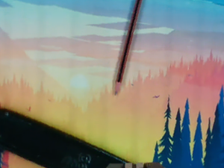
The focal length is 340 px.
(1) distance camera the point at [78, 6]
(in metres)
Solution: 0.424 metres
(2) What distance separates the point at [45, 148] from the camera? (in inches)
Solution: 16.8 inches
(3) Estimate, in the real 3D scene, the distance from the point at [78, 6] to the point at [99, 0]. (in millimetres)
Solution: 26 millimetres
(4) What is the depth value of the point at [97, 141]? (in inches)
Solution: 17.2 inches
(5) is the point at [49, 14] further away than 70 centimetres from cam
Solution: No
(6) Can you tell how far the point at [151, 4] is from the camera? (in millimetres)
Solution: 422 millimetres
